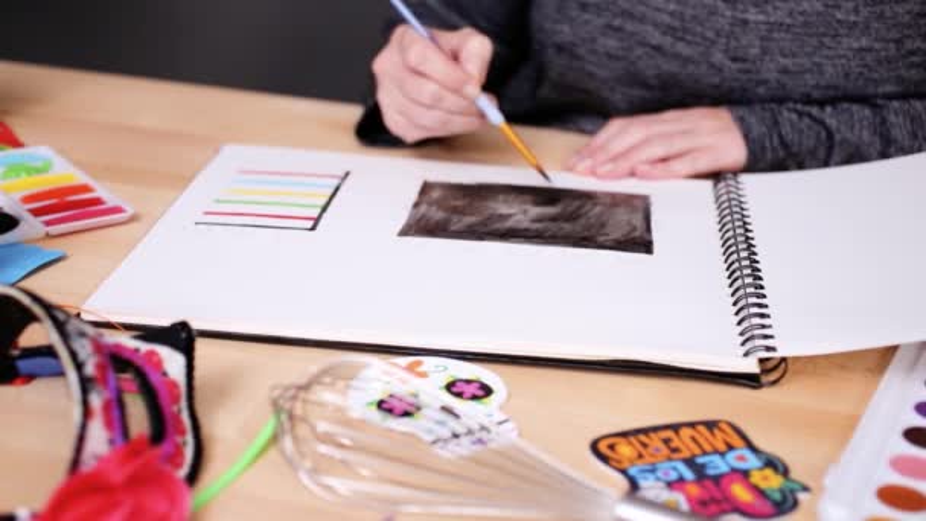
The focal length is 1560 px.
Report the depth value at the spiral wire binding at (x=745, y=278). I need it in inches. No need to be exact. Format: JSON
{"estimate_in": 34}
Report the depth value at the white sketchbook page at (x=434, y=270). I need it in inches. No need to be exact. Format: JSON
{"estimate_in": 34}
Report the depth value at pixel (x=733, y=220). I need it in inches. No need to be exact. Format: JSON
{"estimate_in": 37}
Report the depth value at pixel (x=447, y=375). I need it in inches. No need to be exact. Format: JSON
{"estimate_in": 31}
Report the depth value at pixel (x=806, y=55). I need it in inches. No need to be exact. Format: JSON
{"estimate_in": 45}
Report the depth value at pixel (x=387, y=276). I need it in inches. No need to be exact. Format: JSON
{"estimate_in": 34}
